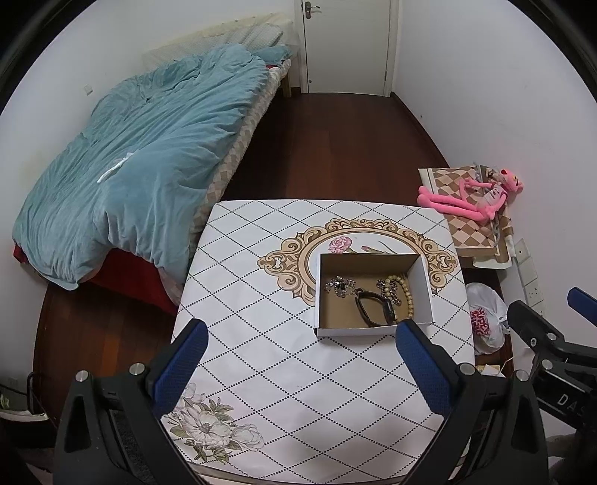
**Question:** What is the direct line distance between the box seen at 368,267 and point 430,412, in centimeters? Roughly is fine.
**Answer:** About 29 cm, straight-line.

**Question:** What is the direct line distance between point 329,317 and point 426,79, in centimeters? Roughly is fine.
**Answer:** About 180 cm, straight-line.

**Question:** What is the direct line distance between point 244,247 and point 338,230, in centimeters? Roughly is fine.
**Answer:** About 20 cm, straight-line.

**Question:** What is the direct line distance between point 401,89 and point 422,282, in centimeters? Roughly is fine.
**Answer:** About 220 cm, straight-line.

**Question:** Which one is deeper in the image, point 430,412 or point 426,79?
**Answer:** Looks like point 426,79.

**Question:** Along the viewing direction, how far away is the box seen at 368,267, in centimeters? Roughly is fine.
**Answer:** It's about 39 cm away.

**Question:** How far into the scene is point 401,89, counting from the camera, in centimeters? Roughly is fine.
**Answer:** Estimated at 162 cm.

